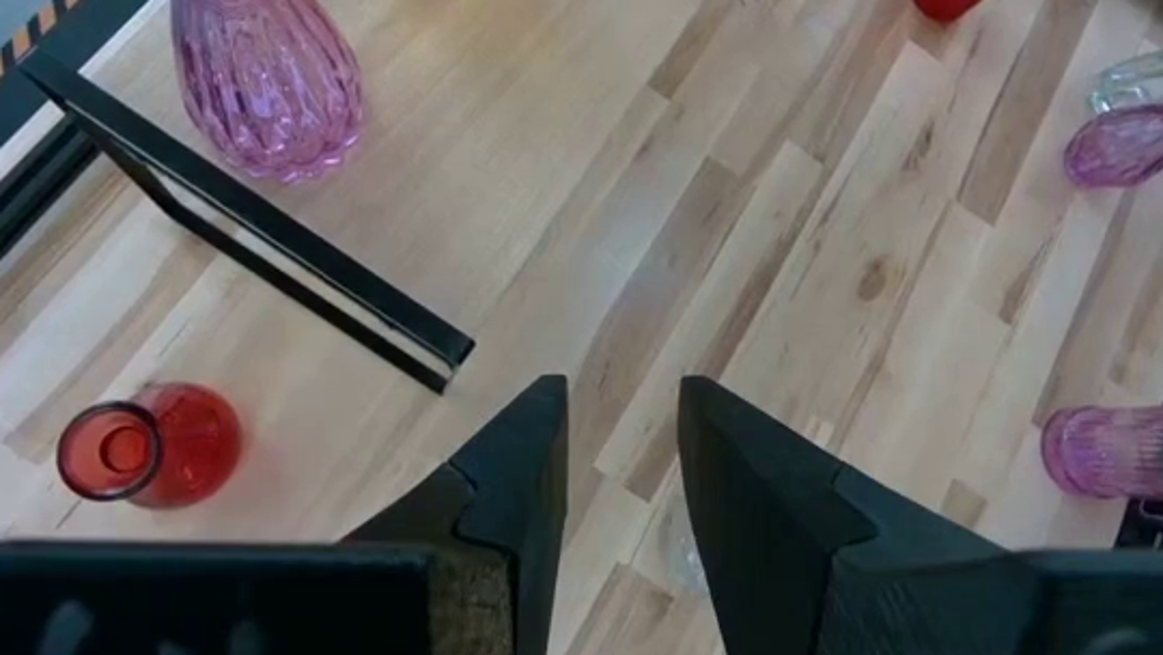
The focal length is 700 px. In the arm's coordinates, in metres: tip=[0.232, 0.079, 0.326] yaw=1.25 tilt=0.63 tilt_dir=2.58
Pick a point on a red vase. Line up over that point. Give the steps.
Red vase: at (147, 447)
Spot straight below the gripper: (493, 454)
Gap right in the picture ~ -0.163 m
Gap up in the picture ~ 0.001 m
Picture right, in the arm's axes = (cos(yaw), sin(yaw)) = (cos(1.25), sin(1.25)) = (0.315, 0.949)
Picture up, in the arm's axes = (-sin(yaw), cos(yaw)) = (-0.949, 0.315)
Move = gap right * picture right + gap up * picture up = -0.163 * (0.315, 0.949) + 0.001 * (-0.949, 0.315) = (-0.052, -0.154) m
Goal = tip + move = (0.232, 0.079) + (-0.052, -0.154) = (0.180, -0.075) m
Distance to move = sqrt((-0.052)**2 + (-0.154)**2) = 0.163 m
Lined up to begin with (within 0.02 m)? 0.163 >= 0.02, so no
